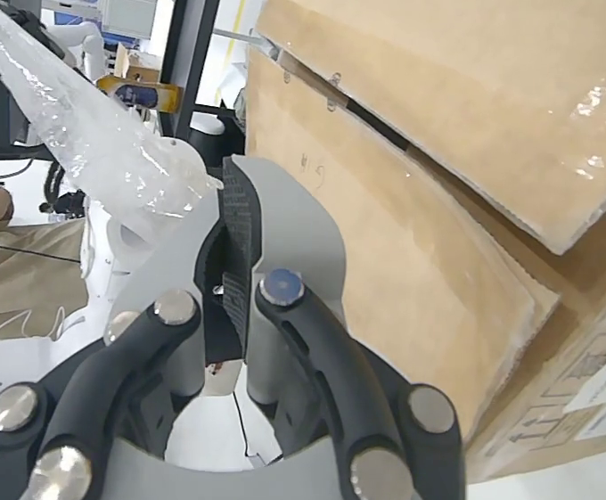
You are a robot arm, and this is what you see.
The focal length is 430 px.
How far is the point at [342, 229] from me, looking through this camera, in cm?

I'd estimate 25.3 cm.

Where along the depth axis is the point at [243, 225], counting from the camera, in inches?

4.2 in or so.

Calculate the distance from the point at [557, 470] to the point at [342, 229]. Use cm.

Somewhere around 22.8 cm.

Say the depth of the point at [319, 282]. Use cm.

The camera is 9.7 cm from the point at [319, 282].

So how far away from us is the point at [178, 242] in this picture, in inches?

4.1 in or so.

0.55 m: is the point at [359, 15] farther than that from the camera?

No.

